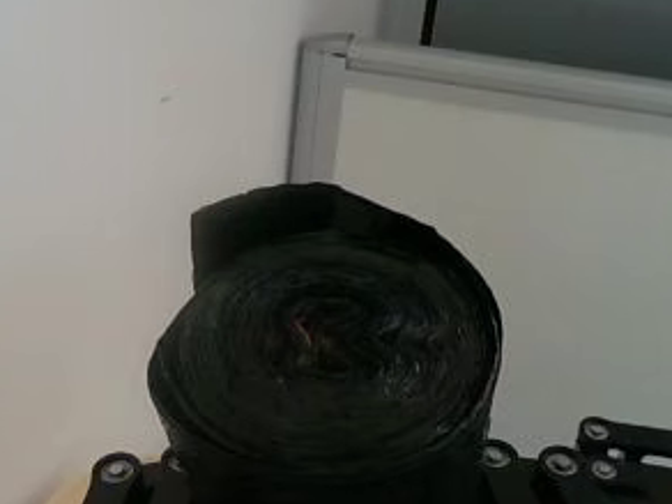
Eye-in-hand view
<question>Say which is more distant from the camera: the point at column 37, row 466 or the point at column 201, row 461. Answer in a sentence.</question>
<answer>The point at column 37, row 466 is further.</answer>
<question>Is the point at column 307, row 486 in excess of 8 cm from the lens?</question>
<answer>Yep</answer>
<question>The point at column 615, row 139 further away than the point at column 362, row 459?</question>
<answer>Yep</answer>
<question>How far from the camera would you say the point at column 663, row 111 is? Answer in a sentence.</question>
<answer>It's about 68.7 cm away.</answer>
